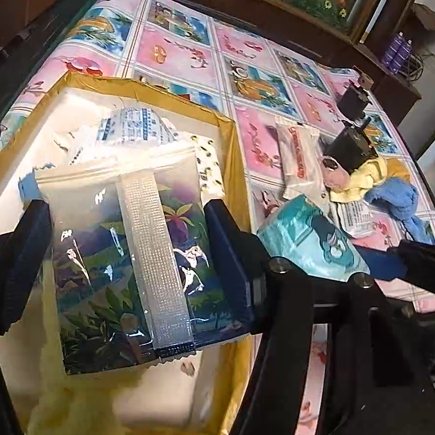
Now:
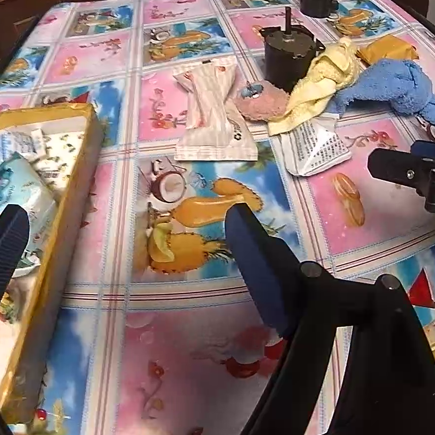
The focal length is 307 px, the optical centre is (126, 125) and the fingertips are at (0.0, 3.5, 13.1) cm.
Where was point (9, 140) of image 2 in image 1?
[153, 119]
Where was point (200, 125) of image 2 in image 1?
[301, 176]
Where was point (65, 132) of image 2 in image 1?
[193, 133]
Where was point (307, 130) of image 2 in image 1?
[358, 207]
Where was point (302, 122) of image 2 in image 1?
[354, 200]
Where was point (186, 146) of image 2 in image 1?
[294, 190]
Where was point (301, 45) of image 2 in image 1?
[364, 146]
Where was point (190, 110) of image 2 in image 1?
[286, 158]
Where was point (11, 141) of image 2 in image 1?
[155, 122]
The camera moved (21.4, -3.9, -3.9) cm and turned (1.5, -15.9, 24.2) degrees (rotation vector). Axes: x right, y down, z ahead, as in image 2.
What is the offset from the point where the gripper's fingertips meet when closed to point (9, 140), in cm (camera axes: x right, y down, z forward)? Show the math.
In image 1: (153, 119)
Lens distortion: small
Corrected for the turn = (153, 119) rotated by (-1.5, 15.9, -24.2) degrees = (237, 97)
Disparity in x = 237 - 9 = 228 px
Pixels from centre = 237 - 126 = 111 px
Depth = (focal length · move right - pixels from centre · move ahead) / disparity = (307 · 21.4 - 111 · (-3.9)) / 228 = (6569.8 - (-432.9)) / 228 = 7002.7 / 228 = 30.7 cm
Right of the camera ≈ -12.3 cm
Down from the camera ≈ 1.5 cm
From the fingertips = (right, down, depth) - fingertips = (-12.3, 1.5, 30.7) - (0.0, 3.5, 13.1) = (-12.3, -2.0, 17.6) cm
Would closing now pinch that exact spot? no
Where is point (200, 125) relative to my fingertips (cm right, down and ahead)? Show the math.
In image 1: (301, 176)
Lens distortion: too large to triangulate
Depth ≈ 27.8 cm
Right of the camera ≈ 6.9 cm
Down from the camera ≈ -0.1 cm
From the fingertips = (right, down, depth) - fingertips = (6.9, -0.1, 27.8) - (0.0, 3.5, 13.1) = (6.9, -3.6, 14.7) cm
Would closing now pinch that exact spot? no
